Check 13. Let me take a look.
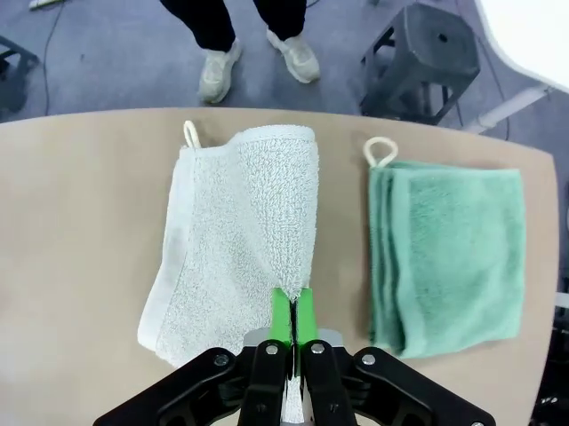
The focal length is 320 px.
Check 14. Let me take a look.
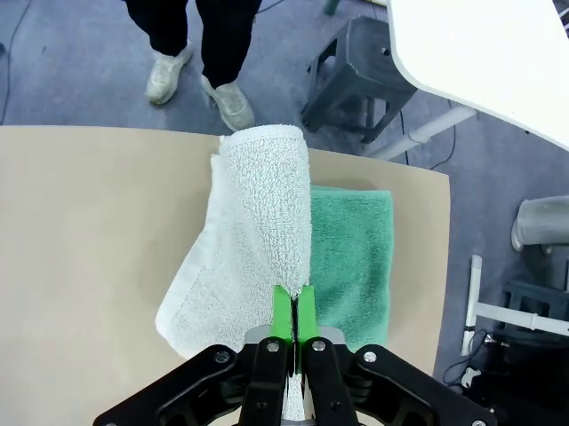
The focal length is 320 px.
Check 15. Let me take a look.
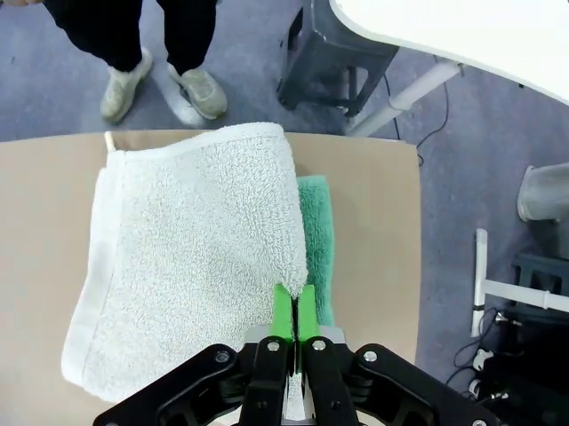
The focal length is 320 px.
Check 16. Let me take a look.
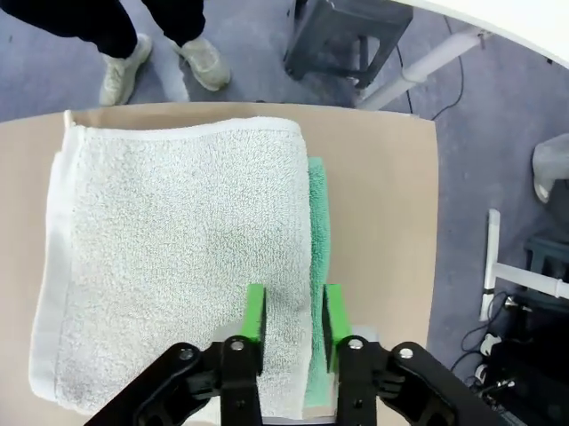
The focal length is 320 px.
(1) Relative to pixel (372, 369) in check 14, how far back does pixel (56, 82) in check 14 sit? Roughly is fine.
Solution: Approximately 99 centimetres.
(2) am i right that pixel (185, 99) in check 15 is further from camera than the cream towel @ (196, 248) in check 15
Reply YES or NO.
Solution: YES.
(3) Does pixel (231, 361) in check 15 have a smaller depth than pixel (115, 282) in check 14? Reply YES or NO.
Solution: YES.
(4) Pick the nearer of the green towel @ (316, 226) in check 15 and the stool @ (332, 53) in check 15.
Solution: The green towel.
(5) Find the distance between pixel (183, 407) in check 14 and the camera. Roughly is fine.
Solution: Approximately 8 centimetres.
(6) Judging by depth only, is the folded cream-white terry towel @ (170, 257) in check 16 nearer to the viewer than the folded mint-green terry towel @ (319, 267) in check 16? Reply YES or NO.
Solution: YES.
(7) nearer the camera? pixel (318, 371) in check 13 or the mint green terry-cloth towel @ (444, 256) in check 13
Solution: Pixel (318, 371) in check 13.
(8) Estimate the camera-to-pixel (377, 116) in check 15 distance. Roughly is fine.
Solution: Approximately 84 centimetres.
